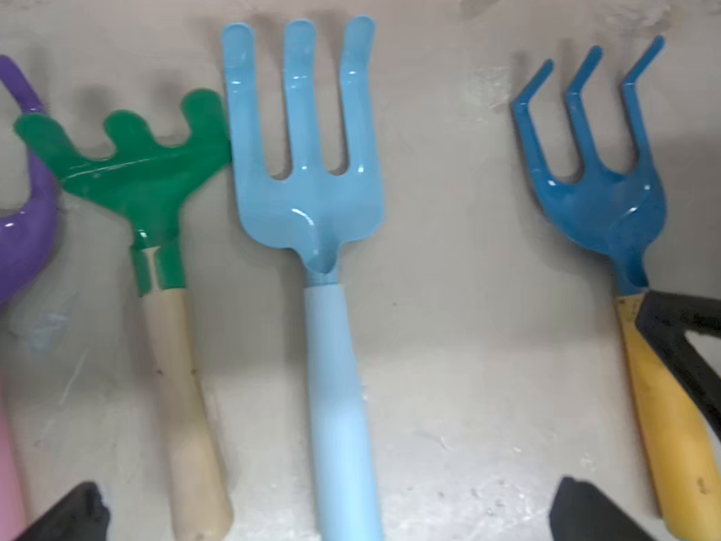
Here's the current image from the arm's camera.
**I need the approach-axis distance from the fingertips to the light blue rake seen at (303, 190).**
128 mm

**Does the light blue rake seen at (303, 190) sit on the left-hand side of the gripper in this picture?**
yes

